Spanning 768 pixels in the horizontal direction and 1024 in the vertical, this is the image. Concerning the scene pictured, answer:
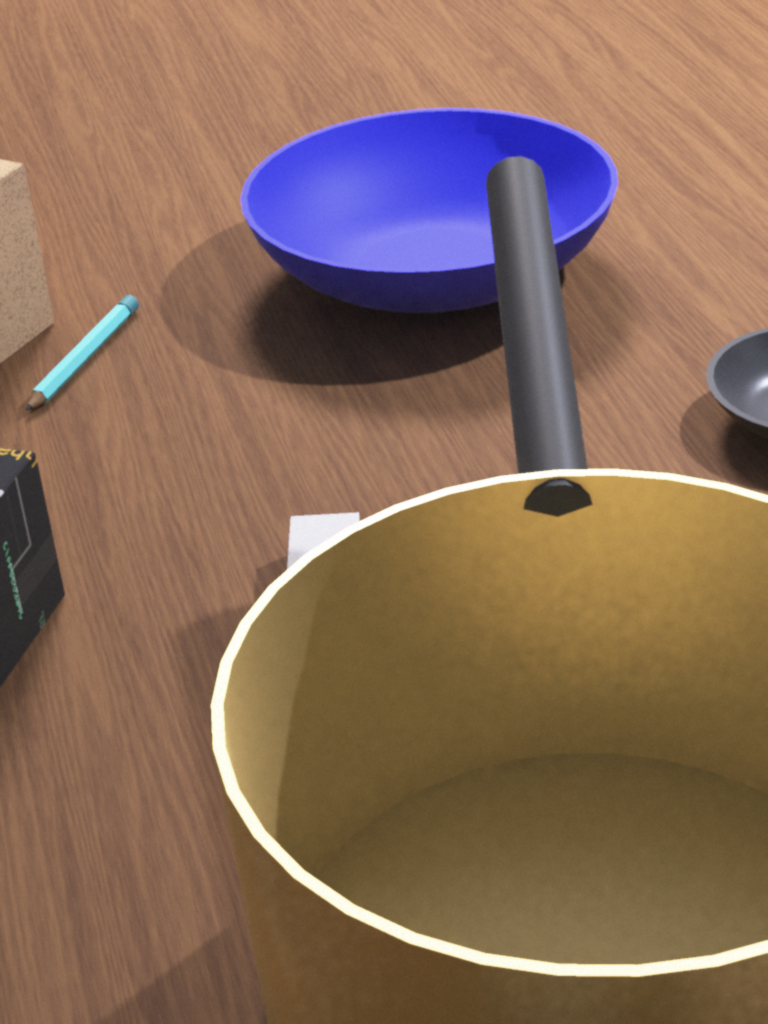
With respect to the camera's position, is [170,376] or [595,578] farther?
[170,376]

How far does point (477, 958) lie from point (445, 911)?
162 mm

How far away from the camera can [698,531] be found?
1.873ft

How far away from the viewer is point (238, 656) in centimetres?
51.3

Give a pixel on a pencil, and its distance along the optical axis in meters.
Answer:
(82, 352), 0.875 meters

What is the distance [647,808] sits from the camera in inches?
23.93

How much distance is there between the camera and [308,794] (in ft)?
1.89

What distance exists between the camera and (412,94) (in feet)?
3.67

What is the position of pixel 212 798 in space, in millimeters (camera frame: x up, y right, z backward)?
(-97, -58, -631)

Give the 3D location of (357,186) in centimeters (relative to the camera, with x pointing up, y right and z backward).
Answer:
(16.9, -1.4, -97.5)

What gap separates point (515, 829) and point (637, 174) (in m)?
0.50

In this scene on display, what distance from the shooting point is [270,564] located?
29.09 inches

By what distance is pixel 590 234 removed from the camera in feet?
2.85

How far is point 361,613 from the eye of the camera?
1.871 ft

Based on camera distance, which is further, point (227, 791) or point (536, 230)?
point (536, 230)

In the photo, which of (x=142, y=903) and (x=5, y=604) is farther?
(x=5, y=604)

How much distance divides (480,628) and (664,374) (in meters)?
0.28

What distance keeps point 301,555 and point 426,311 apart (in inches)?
7.84
